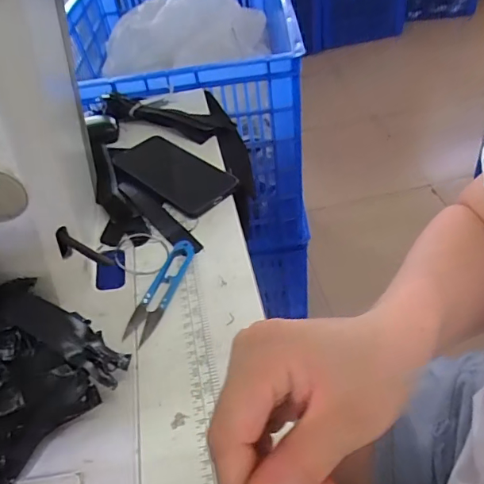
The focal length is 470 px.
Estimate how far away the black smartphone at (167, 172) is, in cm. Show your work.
Opposite edges: (112, 157), (237, 182)
Actual span parallel to the image plane ~ 15.5 cm
Span in pixels = sqrt((237 - 112)**2 + (182 - 157)**2) = 127 px
Depth = focal length * actual span / span in pixels = 470 * 15.5 / 127 = 57.4 cm
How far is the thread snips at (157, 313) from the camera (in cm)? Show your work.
Opposite edges: (181, 241), (123, 340)
Actual span parallel to the image plane ~ 10.8 cm
Span in pixels = sqrt((181 - 123)**2 + (340 - 241)**2) = 115 px
Depth = focal length * actual span / span in pixels = 470 * 10.8 / 115 = 44.1 cm
